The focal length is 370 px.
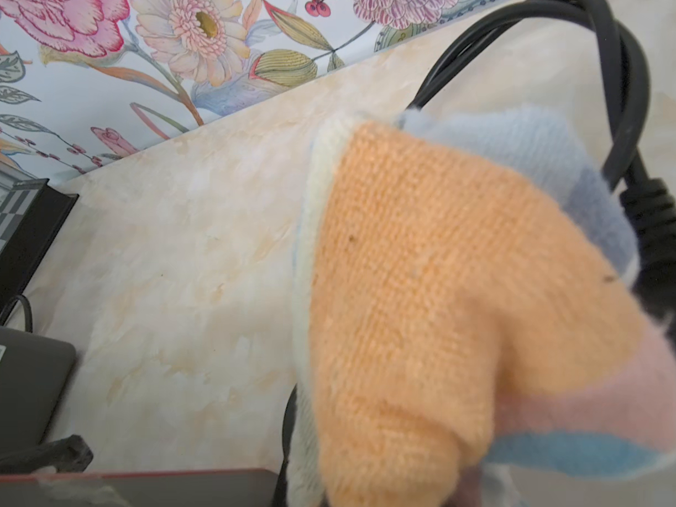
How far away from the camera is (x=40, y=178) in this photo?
614mm

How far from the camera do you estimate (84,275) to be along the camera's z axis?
438 millimetres

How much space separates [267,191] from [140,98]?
0.22 metres

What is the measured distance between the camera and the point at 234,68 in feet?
1.20

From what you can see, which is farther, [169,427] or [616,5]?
[169,427]

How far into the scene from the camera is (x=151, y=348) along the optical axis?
11.99 inches

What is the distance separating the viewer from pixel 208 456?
8.83 inches

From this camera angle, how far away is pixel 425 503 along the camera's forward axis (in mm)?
61

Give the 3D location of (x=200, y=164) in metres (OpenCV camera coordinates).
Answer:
(-0.135, -0.083, 0.390)

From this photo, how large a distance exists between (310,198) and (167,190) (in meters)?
0.38

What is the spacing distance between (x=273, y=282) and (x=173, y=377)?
0.10m

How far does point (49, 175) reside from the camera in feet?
1.97

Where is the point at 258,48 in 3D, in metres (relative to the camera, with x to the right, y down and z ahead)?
(-0.067, -0.168, 0.340)

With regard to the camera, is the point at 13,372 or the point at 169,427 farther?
the point at 13,372

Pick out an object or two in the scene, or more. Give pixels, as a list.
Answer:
- cloth [432, 298]

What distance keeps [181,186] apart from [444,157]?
1.232 ft

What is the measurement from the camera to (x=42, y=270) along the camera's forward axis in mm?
519

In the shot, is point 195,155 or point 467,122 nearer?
point 467,122
